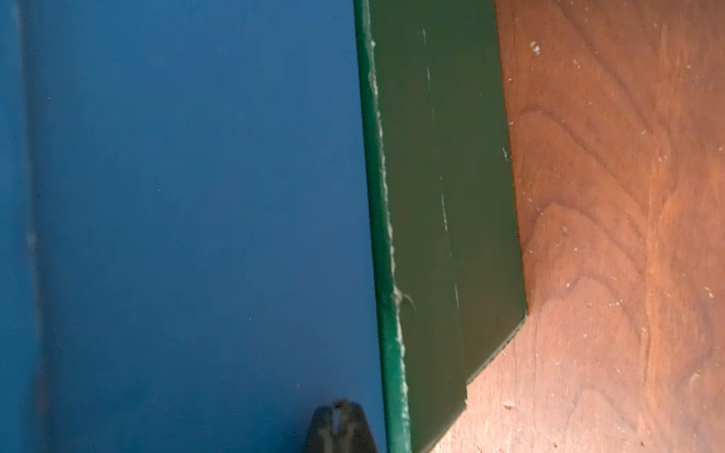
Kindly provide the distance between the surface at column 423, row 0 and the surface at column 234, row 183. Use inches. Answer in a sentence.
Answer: The distance of the surface at column 423, row 0 from the surface at column 234, row 183 is about 3.7 inches.
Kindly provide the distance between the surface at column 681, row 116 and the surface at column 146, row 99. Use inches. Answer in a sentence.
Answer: The distance of the surface at column 681, row 116 from the surface at column 146, row 99 is about 7.6 inches.
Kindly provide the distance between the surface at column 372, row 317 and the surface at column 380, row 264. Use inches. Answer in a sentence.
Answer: The distance of the surface at column 372, row 317 from the surface at column 380, row 264 is about 0.5 inches.
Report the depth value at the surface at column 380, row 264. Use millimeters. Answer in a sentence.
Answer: From the viewpoint of this photo, the surface at column 380, row 264 is 122 millimeters away.
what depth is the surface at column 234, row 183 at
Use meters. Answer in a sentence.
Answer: Along the camera's viewing axis, the surface at column 234, row 183 is 0.081 meters out.
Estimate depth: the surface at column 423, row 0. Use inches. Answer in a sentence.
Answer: From where the picture was taken, the surface at column 423, row 0 is about 5.6 inches away.
